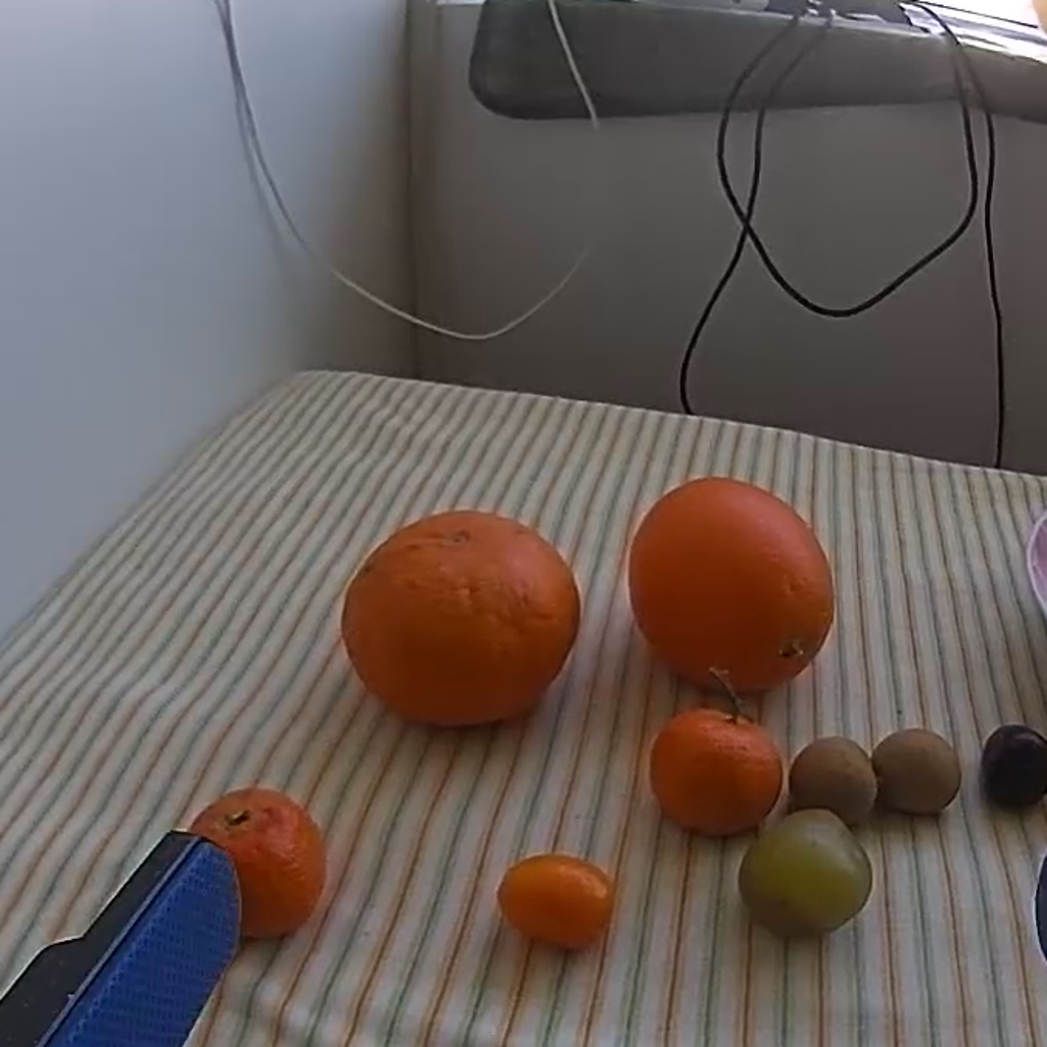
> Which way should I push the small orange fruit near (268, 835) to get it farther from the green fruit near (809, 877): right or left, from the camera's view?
Left.
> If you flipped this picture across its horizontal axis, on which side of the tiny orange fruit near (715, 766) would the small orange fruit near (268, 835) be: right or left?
Left.
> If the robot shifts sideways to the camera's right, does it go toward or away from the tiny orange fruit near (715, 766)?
Toward.
